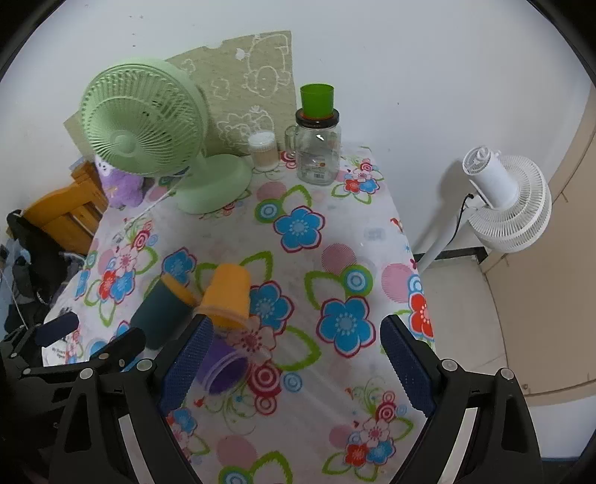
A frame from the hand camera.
[INFO] true width of the orange cup: 59 mm
